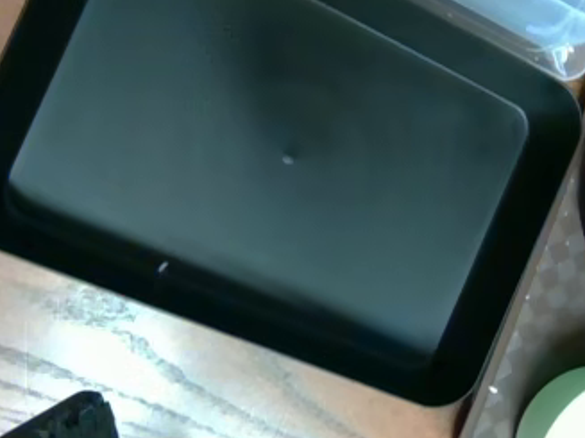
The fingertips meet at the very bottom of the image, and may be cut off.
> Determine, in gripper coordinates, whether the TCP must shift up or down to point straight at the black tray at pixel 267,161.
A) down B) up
A)
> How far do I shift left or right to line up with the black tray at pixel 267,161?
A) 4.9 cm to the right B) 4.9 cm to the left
B)
